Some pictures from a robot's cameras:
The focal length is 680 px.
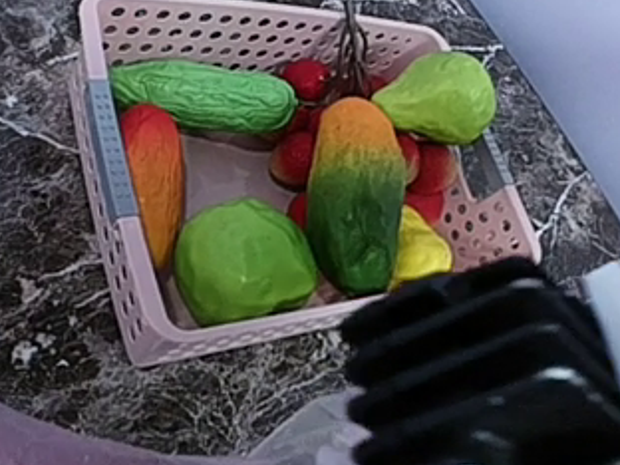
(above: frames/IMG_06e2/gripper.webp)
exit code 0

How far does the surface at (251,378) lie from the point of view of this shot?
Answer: Depth: 406 mm.
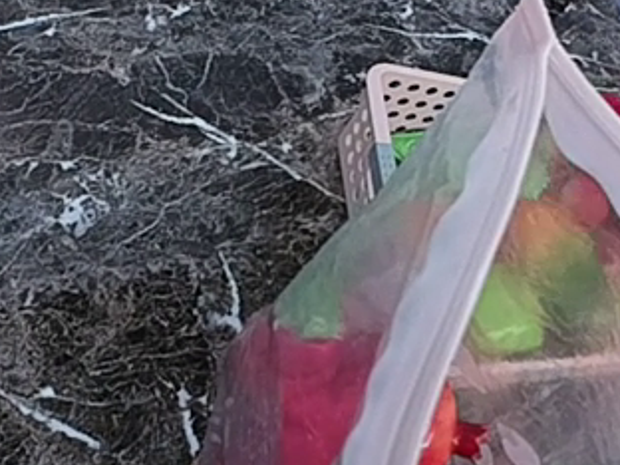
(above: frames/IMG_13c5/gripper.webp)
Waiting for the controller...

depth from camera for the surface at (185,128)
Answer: The camera is 463 mm from the surface at (185,128).
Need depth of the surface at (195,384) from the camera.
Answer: The surface at (195,384) sits about 389 mm away.
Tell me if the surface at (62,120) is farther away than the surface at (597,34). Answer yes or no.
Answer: no
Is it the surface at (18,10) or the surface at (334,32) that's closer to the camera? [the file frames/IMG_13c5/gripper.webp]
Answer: The surface at (18,10) is the nearer one.
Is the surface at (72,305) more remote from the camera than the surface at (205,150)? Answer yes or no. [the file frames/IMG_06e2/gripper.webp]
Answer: no
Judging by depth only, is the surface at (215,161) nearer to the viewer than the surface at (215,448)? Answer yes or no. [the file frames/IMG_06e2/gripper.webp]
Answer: no
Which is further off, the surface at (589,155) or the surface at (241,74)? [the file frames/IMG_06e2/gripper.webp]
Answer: The surface at (589,155) is further.
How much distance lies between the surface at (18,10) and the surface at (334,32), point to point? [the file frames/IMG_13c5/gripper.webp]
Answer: That's roughly 258 mm.
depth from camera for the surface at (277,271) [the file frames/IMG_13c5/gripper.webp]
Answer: Around 442 mm.
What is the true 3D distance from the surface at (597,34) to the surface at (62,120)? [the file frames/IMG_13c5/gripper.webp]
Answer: Roughly 603 mm.
